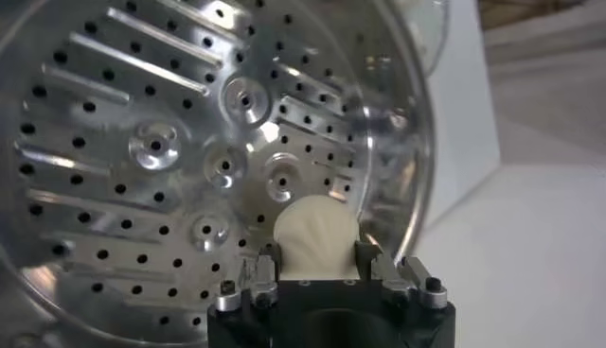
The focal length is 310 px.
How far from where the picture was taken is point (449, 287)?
0.487 meters

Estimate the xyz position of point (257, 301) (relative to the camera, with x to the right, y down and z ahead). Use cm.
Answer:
(-2.3, 5.7, 14.6)

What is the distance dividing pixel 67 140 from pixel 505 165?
2.301 feet

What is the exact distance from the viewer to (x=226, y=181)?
0.773 ft

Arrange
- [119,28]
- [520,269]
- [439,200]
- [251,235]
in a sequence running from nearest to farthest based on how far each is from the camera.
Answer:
[119,28]
[251,235]
[520,269]
[439,200]

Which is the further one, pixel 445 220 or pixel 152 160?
pixel 445 220

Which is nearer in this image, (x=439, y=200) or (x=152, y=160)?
(x=152, y=160)

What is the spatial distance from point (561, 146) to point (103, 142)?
789mm

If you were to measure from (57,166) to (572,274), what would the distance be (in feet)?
1.905

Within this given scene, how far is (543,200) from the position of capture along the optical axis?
1.852 ft

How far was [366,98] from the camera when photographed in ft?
0.939

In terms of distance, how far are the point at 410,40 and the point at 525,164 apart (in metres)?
0.539

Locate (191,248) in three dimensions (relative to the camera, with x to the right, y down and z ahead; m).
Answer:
(-0.083, 0.051, 0.228)

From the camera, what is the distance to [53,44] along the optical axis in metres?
0.179

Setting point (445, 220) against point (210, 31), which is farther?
point (445, 220)

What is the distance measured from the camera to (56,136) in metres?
0.182

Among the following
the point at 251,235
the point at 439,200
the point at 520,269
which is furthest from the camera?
the point at 439,200

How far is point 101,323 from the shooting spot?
20.2 centimetres

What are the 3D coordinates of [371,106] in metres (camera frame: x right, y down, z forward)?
(0.060, -0.065, 0.287)

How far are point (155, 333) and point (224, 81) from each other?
186mm

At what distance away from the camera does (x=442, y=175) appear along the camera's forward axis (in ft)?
1.776

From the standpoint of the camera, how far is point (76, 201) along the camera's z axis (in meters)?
0.190

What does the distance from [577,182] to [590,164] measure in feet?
0.226
